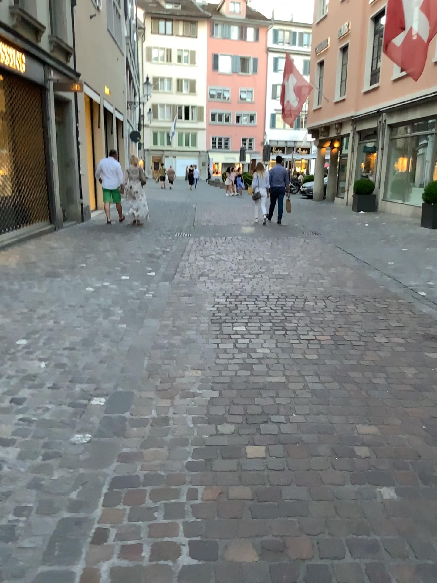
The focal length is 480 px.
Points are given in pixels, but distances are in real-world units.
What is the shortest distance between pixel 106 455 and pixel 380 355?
2.09 meters

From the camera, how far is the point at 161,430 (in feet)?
8.13

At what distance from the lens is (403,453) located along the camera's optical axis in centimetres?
223

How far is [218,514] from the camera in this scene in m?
1.85

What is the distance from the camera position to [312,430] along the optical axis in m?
2.44

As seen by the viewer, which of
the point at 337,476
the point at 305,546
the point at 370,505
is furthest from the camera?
the point at 337,476

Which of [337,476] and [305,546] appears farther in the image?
[337,476]

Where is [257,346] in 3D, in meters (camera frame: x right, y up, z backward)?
(0.30, -0.46, -3.66)

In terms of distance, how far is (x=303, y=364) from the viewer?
10.9 ft

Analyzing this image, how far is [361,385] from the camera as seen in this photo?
2.97 metres

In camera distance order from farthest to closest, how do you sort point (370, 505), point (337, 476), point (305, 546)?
point (337, 476), point (370, 505), point (305, 546)

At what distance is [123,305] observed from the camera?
4598 mm

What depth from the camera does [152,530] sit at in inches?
69.6

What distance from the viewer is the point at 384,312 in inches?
180

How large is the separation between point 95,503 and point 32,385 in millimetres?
1247

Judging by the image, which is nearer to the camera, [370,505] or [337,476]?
[370,505]

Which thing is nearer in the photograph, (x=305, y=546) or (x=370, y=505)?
(x=305, y=546)

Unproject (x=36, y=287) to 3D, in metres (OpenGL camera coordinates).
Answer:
(-1.85, -0.02, -4.93)

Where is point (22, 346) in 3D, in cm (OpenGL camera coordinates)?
(-142, -45, -353)

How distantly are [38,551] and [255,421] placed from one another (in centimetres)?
121

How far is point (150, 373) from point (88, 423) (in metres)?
0.70

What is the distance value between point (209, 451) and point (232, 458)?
0.40ft

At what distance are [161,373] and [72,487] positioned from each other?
122 centimetres
